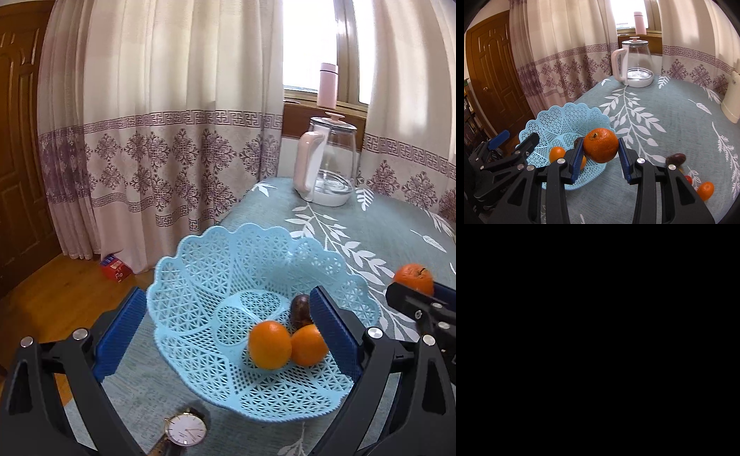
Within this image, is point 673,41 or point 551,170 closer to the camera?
point 551,170

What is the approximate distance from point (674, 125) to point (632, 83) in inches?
9.91

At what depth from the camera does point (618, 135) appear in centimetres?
24.7

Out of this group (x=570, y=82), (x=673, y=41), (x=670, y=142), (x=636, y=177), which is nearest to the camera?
(x=636, y=177)

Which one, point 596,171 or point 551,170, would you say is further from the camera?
point 596,171

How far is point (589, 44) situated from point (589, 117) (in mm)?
548

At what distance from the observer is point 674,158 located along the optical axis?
14.4cm

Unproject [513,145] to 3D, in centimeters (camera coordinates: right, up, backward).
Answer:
(-136.2, -49.7, -117.9)

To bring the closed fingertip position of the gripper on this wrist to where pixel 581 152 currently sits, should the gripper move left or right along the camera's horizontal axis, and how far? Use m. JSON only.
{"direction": "left", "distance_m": 0.021}

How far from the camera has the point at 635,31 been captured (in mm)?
543

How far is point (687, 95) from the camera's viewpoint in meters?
0.311

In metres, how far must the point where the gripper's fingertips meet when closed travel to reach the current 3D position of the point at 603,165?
0.054

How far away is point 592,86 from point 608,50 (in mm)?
293

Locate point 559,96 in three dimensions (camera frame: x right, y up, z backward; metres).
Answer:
(-0.432, 0.183, -1.050)

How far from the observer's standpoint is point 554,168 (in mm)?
67

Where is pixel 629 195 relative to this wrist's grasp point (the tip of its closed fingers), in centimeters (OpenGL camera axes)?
(4.8, -10.5, -0.9)

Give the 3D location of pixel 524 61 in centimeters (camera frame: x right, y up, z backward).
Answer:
(-97.0, 67.0, -96.4)

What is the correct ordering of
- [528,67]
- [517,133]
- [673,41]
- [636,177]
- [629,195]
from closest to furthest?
[636,177] → [629,195] → [673,41] → [528,67] → [517,133]

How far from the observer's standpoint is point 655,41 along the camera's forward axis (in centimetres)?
43.1

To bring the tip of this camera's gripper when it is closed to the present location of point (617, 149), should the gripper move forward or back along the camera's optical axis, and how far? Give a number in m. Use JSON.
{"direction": "back", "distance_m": 0.022}

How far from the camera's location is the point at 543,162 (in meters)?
0.194

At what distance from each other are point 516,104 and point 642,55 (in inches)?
70.83

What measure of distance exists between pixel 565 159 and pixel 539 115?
0.217 m

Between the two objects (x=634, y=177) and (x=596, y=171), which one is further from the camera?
(x=596, y=171)

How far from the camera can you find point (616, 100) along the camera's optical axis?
0.350m

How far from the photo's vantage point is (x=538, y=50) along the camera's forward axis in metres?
0.842

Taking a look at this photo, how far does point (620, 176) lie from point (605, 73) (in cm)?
61.2
